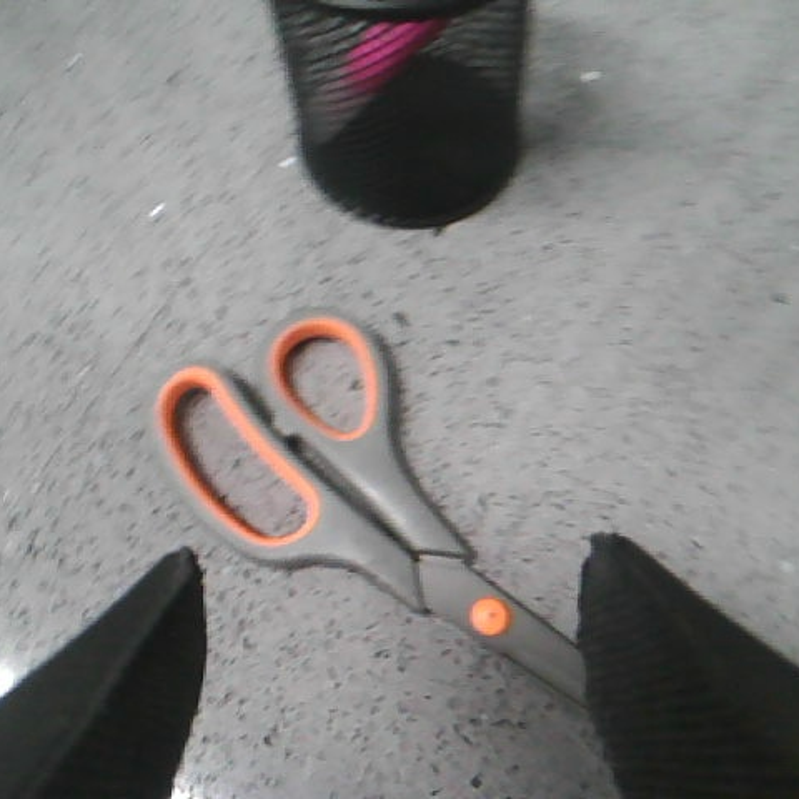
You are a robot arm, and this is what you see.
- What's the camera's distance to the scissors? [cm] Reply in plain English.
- The depth of the scissors is 23.2 centimetres.
